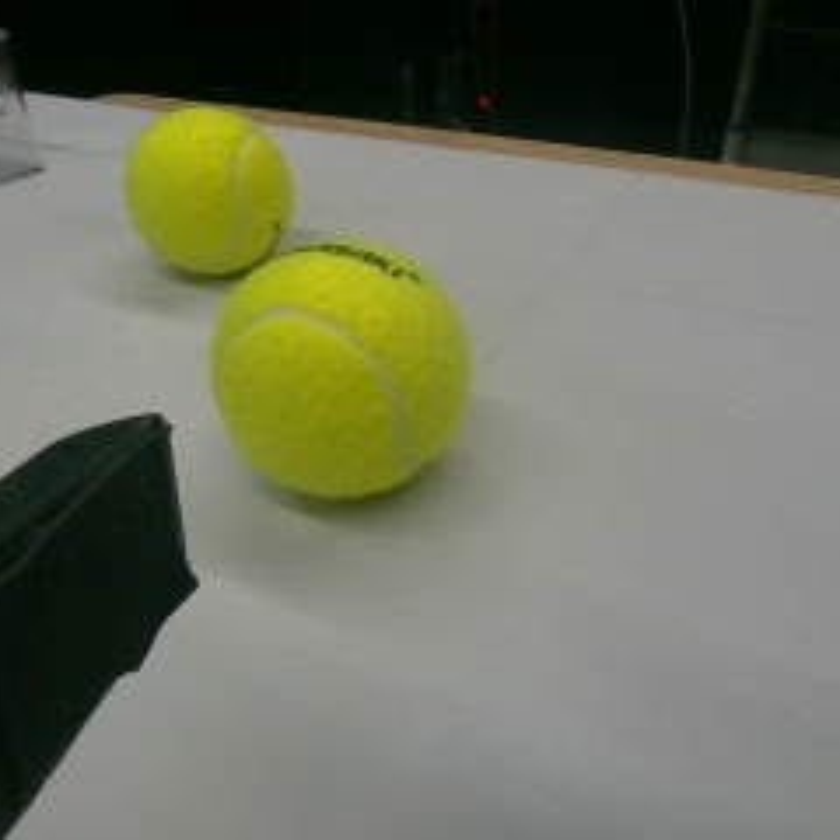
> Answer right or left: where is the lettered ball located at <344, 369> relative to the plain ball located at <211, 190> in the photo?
right
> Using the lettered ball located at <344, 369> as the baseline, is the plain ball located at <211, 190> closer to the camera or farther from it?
farther
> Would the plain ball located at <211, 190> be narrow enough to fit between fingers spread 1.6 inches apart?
No
